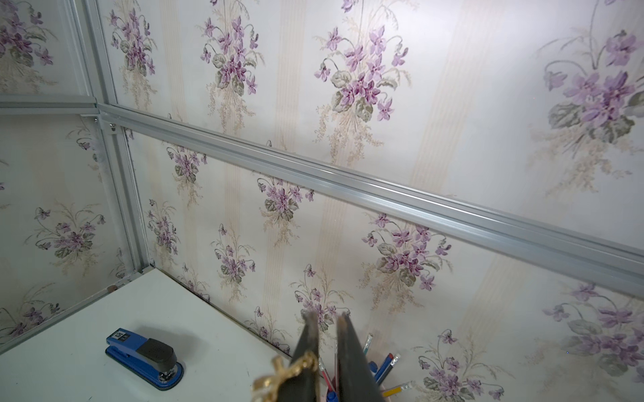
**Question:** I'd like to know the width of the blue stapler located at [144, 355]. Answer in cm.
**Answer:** 6.5

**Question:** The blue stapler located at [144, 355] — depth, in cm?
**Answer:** 38.1

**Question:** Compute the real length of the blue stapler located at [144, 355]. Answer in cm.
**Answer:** 15.0

